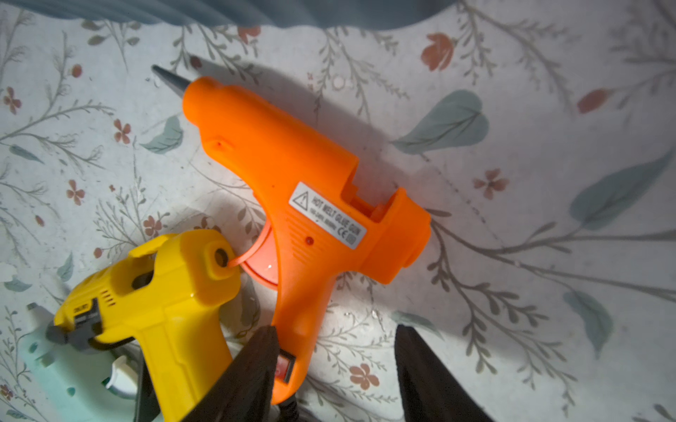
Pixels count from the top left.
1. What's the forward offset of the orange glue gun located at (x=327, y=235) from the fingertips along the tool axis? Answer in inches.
0.3 in from the fingertips.
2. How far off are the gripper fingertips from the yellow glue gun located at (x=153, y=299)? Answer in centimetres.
The gap is 8.0 cm.
